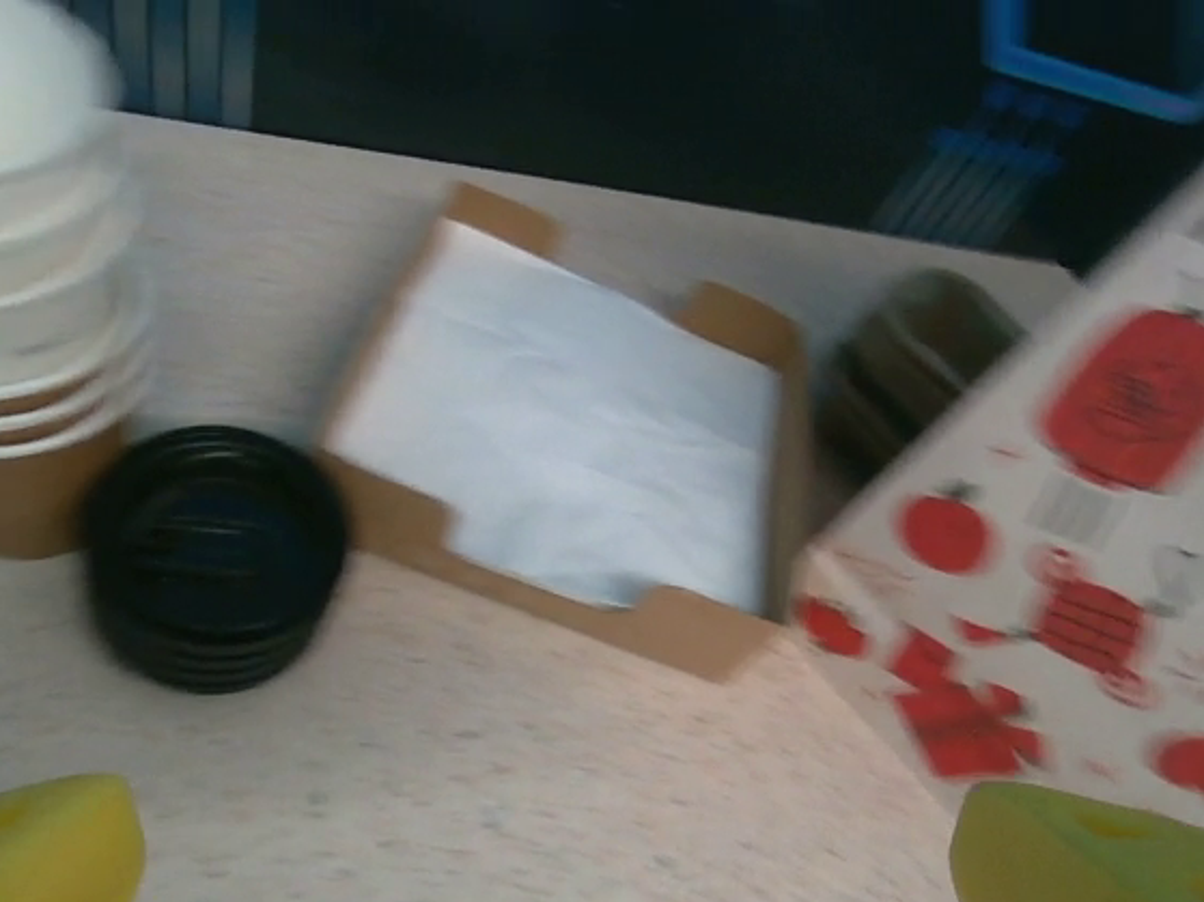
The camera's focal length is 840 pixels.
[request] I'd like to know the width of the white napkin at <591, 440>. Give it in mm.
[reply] Approx. 204 millimeters
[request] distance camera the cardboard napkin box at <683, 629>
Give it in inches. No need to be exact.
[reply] Approx. 14 inches
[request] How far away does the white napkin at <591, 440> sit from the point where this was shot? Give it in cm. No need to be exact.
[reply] Approx. 40 centimeters
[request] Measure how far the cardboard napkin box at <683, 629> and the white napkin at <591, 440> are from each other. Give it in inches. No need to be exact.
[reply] Approx. 4 inches
